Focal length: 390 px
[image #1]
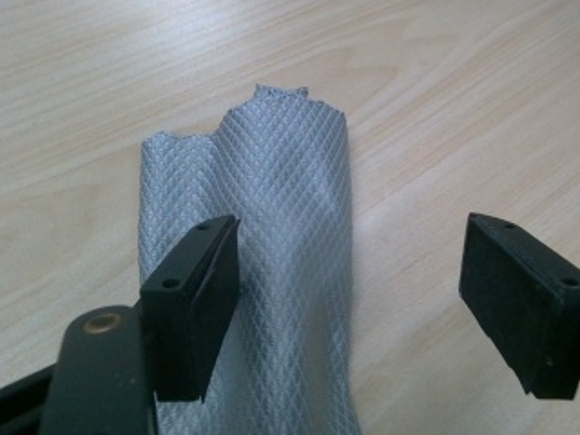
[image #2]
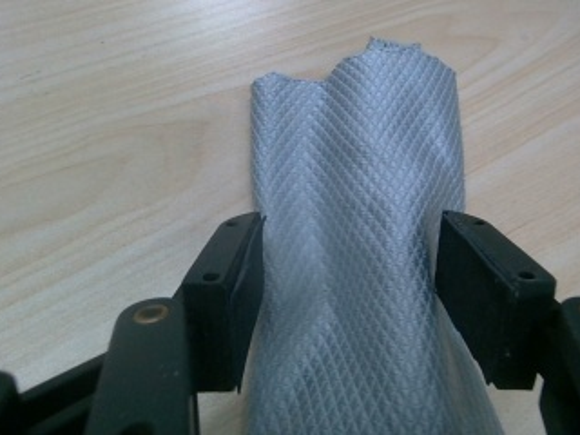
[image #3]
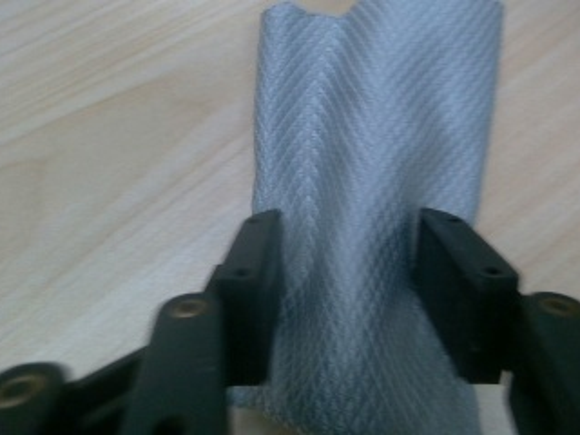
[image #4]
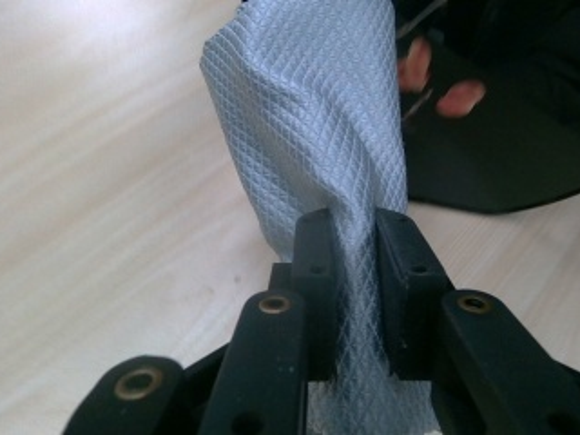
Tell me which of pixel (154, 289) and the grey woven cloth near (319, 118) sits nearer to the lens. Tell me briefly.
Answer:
Going with the grey woven cloth near (319, 118).
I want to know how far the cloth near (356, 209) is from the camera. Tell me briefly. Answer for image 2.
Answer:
Approximately 11.3 cm.
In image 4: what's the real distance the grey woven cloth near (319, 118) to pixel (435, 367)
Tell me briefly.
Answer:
About 6.0 cm apart.
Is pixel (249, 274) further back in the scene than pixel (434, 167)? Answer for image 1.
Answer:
no
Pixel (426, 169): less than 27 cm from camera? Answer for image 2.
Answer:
yes
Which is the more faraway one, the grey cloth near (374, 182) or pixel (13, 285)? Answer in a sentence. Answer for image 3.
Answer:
Pixel (13, 285) lies farther out.
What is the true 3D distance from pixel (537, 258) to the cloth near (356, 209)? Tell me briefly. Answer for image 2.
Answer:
About 6.9 cm apart.
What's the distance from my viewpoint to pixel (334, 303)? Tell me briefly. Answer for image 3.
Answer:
Estimated at 9.0 cm.
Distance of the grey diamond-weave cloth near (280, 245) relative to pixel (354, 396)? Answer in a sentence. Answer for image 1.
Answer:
I get 5.1 cm.
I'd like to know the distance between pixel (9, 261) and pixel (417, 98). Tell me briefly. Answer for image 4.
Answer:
22.1 cm or so.
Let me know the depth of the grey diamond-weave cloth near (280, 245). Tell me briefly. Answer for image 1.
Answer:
Close to 11.1 cm.
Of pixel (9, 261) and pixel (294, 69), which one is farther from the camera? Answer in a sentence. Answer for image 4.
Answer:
Pixel (9, 261) lies farther out.
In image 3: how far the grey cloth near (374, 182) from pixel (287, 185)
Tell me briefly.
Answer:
About 2.2 cm apart.
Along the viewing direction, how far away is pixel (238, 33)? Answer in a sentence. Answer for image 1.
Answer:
It's roughly 18.3 cm from the lens.
